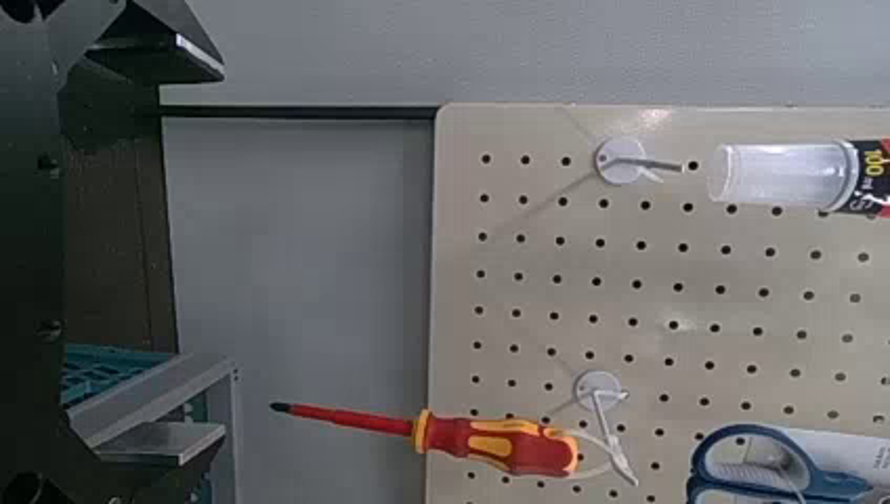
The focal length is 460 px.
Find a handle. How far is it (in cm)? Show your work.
Position in the image: (527, 448)
Edge pixels: (414, 436), (576, 453)
Span in pixels = sqrt((576 - 414)^2 + (453 - 436)^2) = 163 px
Actual span ≈ 9.7 cm
Distance = focal length * actual span / span in pixels = 460 * 9.7 / 163 = 27.4 cm
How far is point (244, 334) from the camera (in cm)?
42.8
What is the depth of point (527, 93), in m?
0.347
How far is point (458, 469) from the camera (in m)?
0.384
